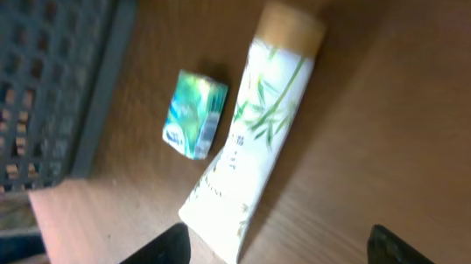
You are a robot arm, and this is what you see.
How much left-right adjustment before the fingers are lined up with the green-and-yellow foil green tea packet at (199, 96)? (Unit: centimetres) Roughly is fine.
left by 8 centimetres

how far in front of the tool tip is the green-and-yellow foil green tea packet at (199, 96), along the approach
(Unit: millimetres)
190 millimetres

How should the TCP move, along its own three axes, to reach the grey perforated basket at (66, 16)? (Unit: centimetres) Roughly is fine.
left by 28 centimetres, up by 6 centimetres, forward by 32 centimetres

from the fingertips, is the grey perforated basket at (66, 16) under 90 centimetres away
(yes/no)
yes

